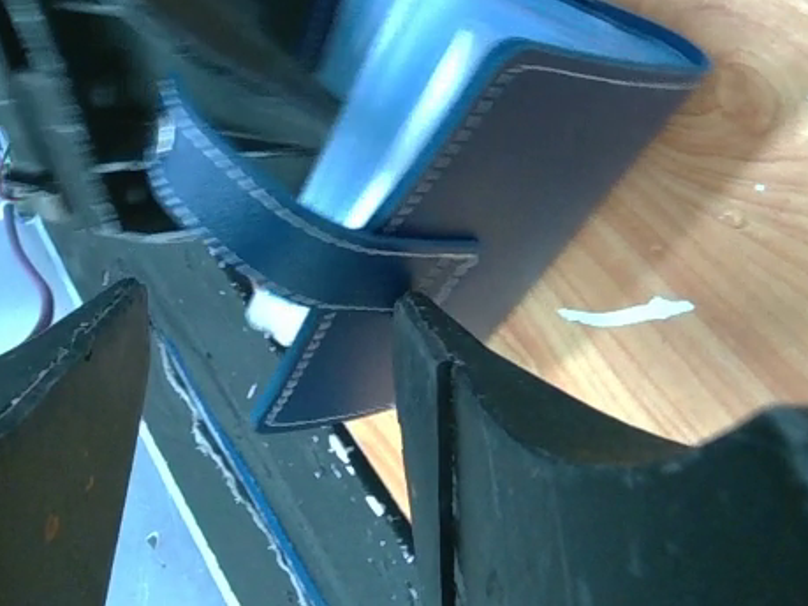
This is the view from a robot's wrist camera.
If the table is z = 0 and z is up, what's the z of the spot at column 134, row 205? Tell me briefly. Its height is 86 mm.
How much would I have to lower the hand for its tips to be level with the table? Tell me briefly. I'd estimate 82 mm.
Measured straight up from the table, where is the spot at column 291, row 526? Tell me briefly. It's 0 mm up.
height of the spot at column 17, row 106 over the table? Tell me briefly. It's 110 mm up.
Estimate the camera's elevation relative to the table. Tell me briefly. It's 169 mm up.
